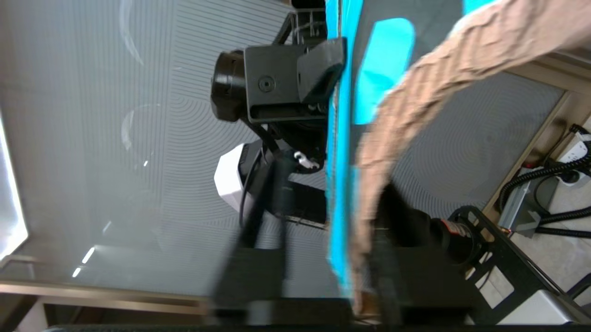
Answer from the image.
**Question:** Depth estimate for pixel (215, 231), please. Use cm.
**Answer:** 88.3

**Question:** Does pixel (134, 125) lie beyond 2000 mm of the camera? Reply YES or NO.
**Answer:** NO

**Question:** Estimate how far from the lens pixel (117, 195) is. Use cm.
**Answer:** 80.9

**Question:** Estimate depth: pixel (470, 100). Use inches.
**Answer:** 32.0

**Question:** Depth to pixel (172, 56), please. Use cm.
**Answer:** 66.6

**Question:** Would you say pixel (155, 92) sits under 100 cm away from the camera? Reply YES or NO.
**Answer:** YES

